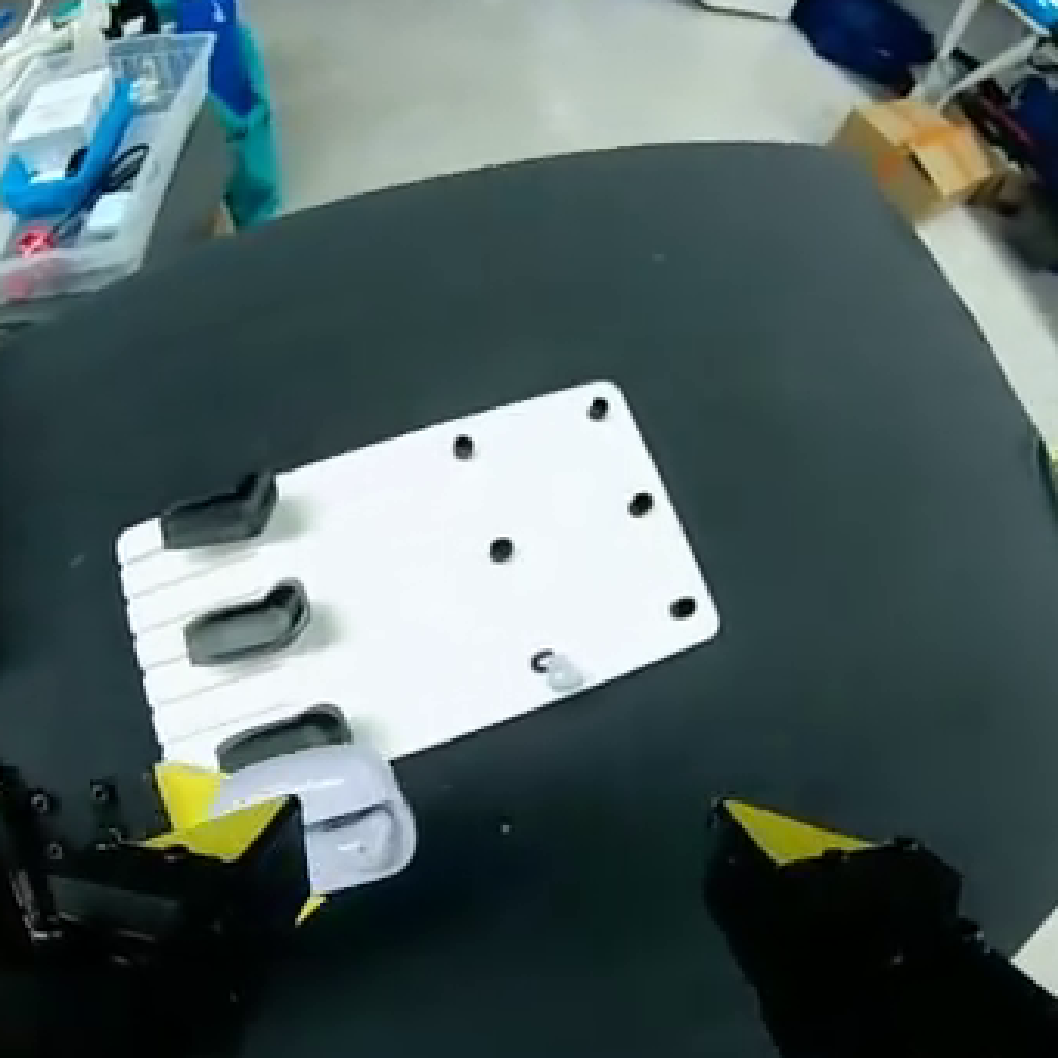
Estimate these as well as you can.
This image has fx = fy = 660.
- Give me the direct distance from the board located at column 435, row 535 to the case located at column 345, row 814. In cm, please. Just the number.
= 19.9
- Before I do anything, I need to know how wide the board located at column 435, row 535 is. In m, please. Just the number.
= 0.159
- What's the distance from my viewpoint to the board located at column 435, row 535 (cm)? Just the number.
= 33.8
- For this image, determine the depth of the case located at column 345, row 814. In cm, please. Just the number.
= 15.5
